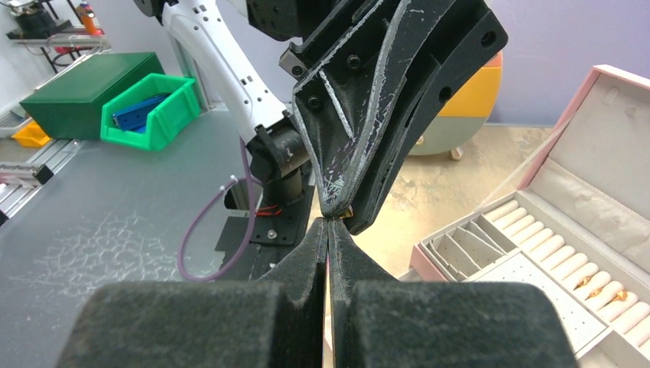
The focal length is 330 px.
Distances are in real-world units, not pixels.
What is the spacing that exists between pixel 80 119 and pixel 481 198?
0.774m

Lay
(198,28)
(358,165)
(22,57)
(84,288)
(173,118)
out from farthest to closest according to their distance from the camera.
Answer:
(22,57) > (173,118) > (84,288) > (198,28) > (358,165)

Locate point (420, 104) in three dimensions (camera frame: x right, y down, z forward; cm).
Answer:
(4.1, -3.9, 15.4)

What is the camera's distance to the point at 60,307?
1.429 ft

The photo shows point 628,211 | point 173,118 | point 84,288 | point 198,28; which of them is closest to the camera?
point 628,211

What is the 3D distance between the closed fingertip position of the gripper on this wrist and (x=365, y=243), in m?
0.355

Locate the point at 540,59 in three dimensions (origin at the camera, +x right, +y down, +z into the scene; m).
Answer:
(0.403, -0.250, 0.634)

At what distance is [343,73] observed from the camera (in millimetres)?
170

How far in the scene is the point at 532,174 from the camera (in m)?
0.431

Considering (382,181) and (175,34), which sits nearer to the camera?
(382,181)

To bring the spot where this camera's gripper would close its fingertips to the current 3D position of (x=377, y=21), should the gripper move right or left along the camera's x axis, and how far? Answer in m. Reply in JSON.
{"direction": "right", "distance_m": 0.024}

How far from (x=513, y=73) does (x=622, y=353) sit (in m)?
0.527

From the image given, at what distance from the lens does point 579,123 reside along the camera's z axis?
374 mm

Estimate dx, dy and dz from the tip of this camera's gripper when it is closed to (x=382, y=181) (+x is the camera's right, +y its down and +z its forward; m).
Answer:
(0.024, -0.019, -0.003)

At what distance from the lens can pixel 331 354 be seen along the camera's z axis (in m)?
0.063

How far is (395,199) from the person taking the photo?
1.808 feet

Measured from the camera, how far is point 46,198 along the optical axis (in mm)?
586

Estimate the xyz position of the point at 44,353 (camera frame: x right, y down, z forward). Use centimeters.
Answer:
(-34.4, 19.7, 39.6)

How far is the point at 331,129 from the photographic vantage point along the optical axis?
16.2 centimetres

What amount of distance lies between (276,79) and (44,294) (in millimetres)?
548

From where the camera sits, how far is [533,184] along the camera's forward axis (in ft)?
1.435

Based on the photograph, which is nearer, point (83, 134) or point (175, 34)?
point (175, 34)

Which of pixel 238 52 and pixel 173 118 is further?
pixel 173 118

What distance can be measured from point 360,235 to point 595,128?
315 mm

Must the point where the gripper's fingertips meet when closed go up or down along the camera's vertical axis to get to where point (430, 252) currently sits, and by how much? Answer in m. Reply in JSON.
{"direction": "down", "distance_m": 0.059}

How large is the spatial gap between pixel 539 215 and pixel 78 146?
847 mm

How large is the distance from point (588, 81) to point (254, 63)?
58.7 centimetres
